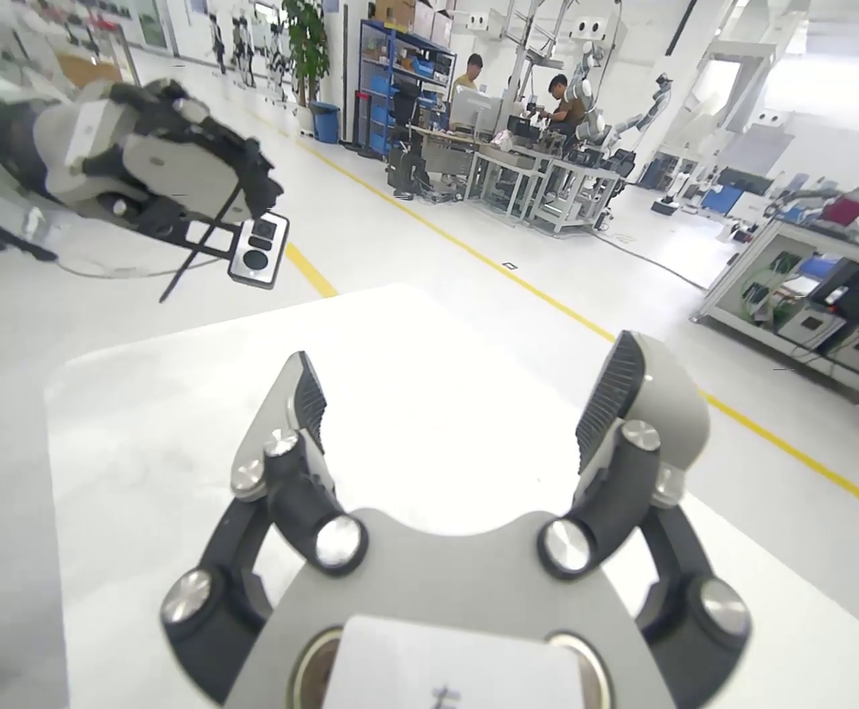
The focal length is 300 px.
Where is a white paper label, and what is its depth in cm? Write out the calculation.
Location: (389, 663)
Opposite edges: (335, 662), (577, 662)
Apparent size = 577 - 335 = 242 px
Actual size ≈ 3.4 cm
Distance from the camera = focal length * actual size / apparent size = 300 * 3.4 / 242 = 4.2 cm
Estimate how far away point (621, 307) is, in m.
2.548
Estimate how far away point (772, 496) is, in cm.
131.4
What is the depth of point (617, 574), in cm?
34.7
